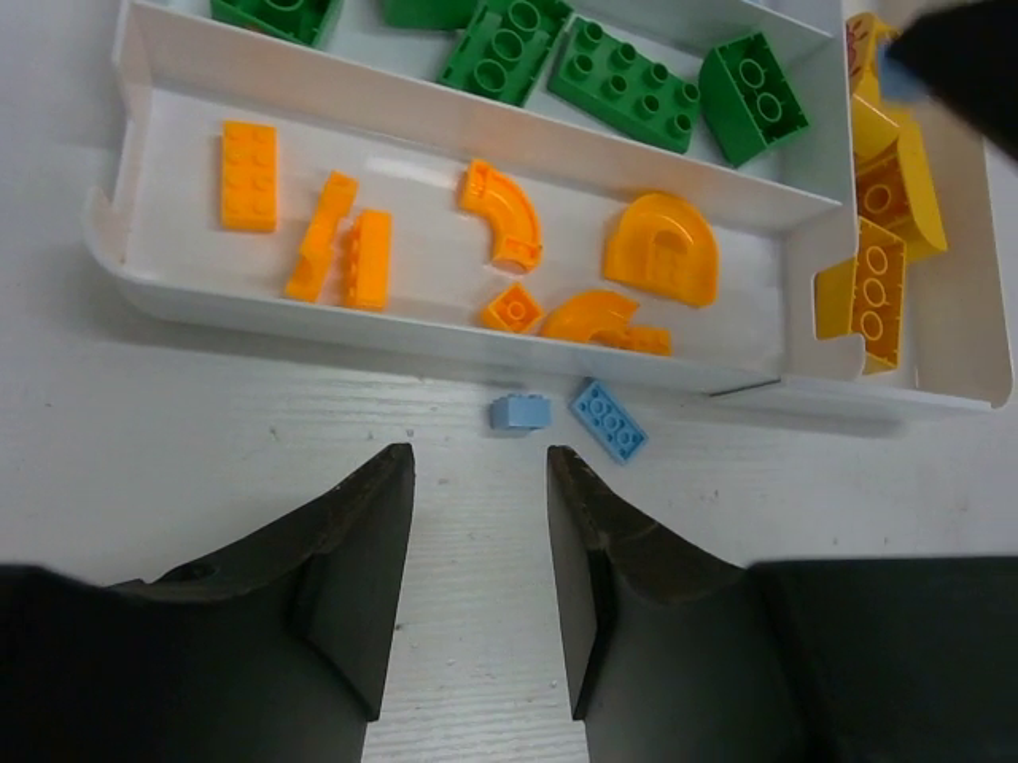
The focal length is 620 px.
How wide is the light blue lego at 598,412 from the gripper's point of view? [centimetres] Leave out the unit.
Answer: 1.6
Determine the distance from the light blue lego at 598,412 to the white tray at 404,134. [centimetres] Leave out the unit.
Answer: 12.3
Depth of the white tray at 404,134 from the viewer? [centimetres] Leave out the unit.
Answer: 21.9
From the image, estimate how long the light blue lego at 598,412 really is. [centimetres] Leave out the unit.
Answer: 3.1
